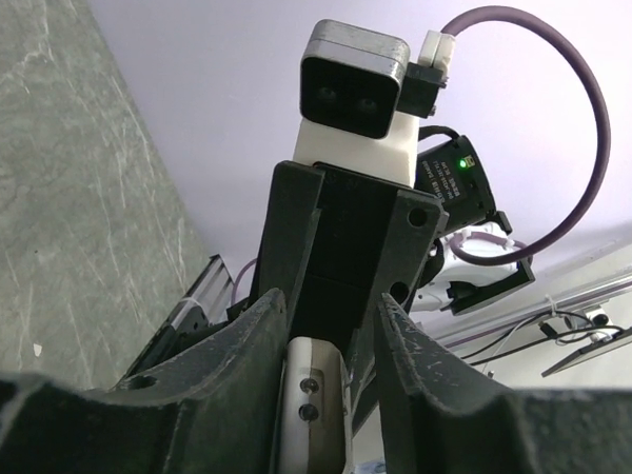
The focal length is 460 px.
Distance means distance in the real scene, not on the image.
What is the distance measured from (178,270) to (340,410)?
57.4 centimetres

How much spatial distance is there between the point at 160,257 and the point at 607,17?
2.686 ft

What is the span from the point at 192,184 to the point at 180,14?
264 millimetres

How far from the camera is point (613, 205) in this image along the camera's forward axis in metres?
0.862

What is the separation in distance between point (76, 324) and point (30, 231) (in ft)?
0.289

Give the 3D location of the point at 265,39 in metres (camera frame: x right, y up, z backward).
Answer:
(-0.077, 0.310, -0.726)

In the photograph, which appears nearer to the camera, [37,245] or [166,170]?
[37,245]

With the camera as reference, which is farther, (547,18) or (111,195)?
(547,18)

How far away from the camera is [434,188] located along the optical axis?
0.275m

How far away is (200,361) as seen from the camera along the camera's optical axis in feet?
0.293

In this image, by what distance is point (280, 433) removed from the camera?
0.107 m

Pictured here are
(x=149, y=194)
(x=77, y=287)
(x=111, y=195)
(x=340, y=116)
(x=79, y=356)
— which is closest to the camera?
(x=340, y=116)

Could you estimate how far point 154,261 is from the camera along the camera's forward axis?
591 millimetres

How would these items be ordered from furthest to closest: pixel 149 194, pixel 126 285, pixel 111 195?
pixel 149 194 → pixel 111 195 → pixel 126 285

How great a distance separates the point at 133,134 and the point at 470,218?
549 mm

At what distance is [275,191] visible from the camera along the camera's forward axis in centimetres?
19.3

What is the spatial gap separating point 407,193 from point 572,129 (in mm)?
748

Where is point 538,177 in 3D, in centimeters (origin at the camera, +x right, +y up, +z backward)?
(41.2, 11.0, -81.2)

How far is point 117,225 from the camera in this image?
0.537m

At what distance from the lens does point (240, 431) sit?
9.0cm

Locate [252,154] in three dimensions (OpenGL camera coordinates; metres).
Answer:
(-0.105, 0.138, -0.773)

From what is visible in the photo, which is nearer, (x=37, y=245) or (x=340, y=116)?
(x=340, y=116)

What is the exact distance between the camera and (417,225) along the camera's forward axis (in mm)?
193
